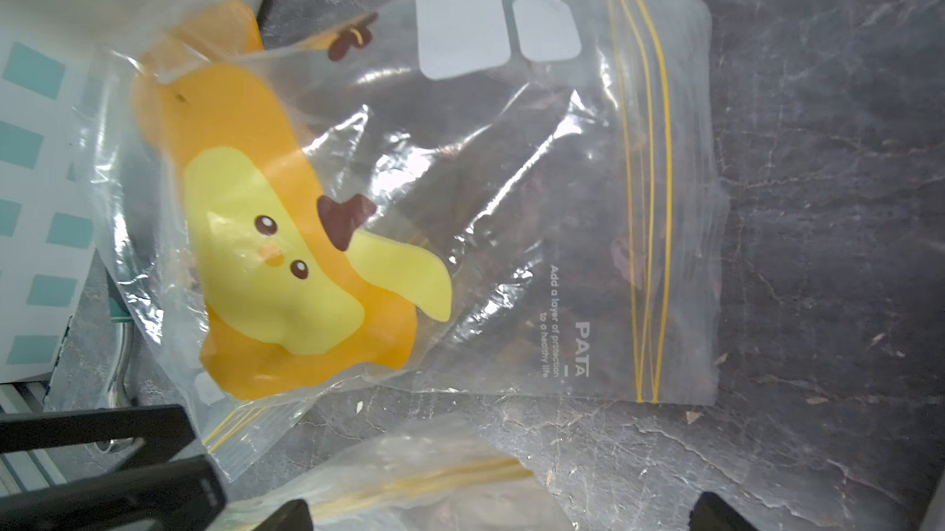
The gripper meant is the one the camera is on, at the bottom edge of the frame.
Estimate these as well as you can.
fingertip distance (the ziploc bag at (x=420, y=200)) (cm) ... 10.4
